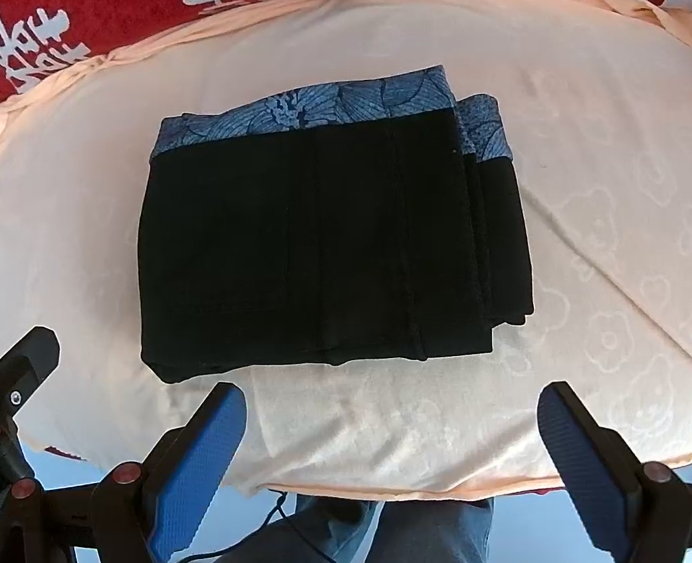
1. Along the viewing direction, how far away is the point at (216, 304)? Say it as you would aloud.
Twelve inches.
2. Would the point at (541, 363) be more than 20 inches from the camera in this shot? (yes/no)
No.
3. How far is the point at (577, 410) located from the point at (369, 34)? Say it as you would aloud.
Sixteen inches.
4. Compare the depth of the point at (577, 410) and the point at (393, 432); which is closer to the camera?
The point at (577, 410).
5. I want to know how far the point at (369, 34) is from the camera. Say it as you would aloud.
Fifteen inches.
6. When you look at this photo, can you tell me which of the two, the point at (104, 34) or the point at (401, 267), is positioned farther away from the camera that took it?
The point at (104, 34).
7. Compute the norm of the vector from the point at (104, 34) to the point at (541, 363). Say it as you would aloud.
Twenty-five inches.
